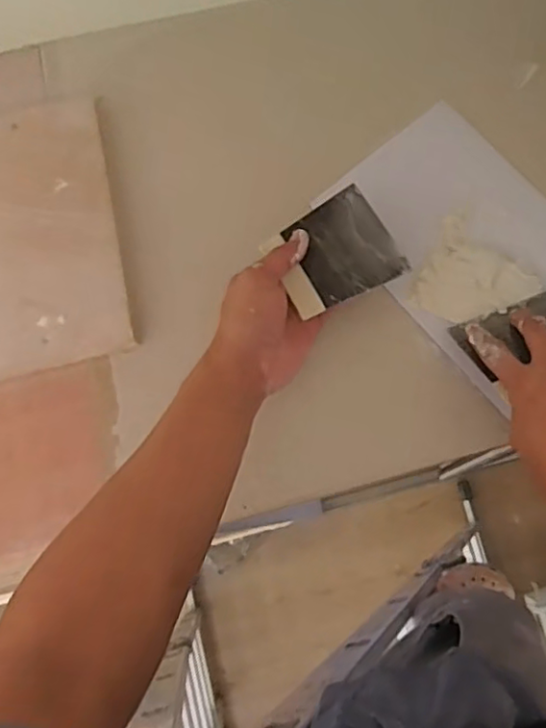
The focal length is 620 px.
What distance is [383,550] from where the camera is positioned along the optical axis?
2728mm

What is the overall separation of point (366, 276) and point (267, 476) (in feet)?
0.638

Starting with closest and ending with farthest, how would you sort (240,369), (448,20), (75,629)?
(75,629)
(240,369)
(448,20)

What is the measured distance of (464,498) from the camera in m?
2.539

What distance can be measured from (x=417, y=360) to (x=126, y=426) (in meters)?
0.265

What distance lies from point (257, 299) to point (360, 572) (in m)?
2.520

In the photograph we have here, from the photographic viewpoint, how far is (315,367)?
568 mm

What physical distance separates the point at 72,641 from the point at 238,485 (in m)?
0.201

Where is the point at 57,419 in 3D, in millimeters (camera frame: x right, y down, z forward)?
(-182, 47, 594)

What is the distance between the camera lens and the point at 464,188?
1.851 ft

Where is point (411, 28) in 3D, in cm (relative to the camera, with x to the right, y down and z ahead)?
(17.2, -41.2, 72.4)

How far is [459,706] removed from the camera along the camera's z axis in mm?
498

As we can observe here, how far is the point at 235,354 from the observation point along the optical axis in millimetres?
473

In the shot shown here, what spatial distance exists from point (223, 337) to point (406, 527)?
2351 millimetres

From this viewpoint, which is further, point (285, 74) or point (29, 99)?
point (285, 74)

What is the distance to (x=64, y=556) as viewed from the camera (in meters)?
0.399

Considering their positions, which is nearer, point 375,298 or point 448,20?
point 375,298

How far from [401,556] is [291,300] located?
2.414m

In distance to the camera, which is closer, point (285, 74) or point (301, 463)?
point (301, 463)

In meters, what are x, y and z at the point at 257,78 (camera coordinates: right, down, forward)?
(-0.014, -0.334, 0.723)

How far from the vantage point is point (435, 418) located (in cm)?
54.3

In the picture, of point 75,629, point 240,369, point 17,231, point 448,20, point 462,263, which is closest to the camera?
point 75,629

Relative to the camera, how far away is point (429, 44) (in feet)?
2.375
